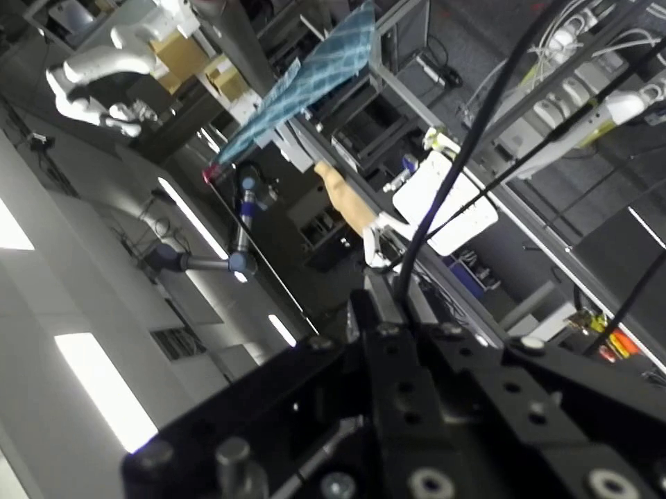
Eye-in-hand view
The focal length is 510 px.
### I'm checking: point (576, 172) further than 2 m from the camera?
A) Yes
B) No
A

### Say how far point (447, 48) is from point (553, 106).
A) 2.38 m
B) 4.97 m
A

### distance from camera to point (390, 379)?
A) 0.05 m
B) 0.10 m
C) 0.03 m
B

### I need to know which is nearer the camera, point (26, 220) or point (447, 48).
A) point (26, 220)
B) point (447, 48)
A

